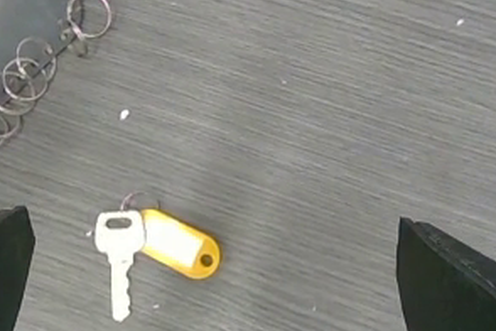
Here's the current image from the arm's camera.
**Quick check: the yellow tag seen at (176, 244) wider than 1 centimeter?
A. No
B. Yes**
B

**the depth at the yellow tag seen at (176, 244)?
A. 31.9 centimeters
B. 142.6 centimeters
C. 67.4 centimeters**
A

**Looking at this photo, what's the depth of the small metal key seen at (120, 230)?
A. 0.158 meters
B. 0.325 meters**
B

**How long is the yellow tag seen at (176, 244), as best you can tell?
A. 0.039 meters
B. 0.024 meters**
A

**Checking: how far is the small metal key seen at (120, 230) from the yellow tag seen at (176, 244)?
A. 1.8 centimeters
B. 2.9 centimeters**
B

